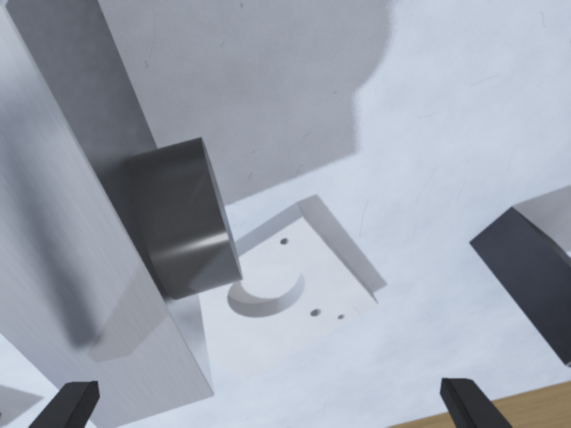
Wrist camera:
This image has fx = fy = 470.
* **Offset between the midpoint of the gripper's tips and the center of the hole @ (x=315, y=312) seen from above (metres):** 0.134
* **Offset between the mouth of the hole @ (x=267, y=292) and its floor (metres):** 0.012
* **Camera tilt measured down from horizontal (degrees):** 47
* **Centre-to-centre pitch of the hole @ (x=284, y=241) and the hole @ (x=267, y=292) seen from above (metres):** 0.042
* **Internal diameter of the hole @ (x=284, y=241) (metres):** 0.005
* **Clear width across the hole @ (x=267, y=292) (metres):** 0.049
